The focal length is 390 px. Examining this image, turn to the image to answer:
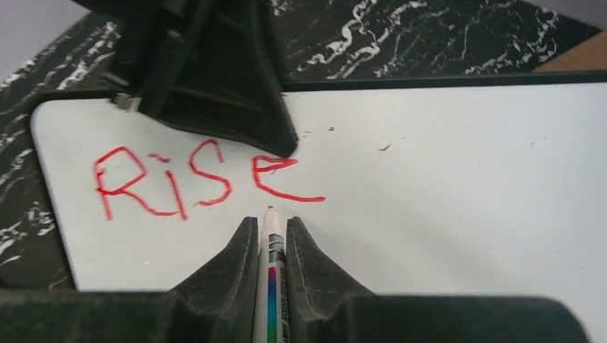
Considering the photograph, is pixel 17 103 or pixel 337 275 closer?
pixel 337 275

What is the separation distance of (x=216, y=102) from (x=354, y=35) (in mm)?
392

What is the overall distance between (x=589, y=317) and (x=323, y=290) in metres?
0.222

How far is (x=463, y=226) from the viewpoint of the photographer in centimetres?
22.5

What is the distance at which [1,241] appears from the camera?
1.475ft

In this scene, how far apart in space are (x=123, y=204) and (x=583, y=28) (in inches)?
22.25

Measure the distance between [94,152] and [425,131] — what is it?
19.8 cm

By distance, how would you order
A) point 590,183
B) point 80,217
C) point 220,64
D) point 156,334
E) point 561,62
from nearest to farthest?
point 156,334 → point 220,64 → point 590,183 → point 80,217 → point 561,62

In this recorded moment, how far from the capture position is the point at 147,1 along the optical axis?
0.466 feet

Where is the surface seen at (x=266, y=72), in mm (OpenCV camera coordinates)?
(-17, -45, 178)

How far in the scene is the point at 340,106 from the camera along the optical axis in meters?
0.215

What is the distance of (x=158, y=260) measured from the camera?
0.259 metres

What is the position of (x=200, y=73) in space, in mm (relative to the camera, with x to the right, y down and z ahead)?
(-48, -46, 180)

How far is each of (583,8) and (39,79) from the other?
75.1 cm

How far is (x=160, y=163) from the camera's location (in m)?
0.236

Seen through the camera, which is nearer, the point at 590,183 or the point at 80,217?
the point at 590,183

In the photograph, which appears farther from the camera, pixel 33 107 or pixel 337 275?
pixel 33 107

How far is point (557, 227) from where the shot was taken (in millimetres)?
219

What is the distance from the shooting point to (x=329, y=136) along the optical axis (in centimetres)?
22.0

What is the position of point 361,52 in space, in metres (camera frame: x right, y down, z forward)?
(0.076, -0.157, 0.523)

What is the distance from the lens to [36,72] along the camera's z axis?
57.3 cm

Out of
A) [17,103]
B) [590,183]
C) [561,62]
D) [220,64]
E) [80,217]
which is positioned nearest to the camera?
[220,64]

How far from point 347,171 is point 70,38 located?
58.3cm
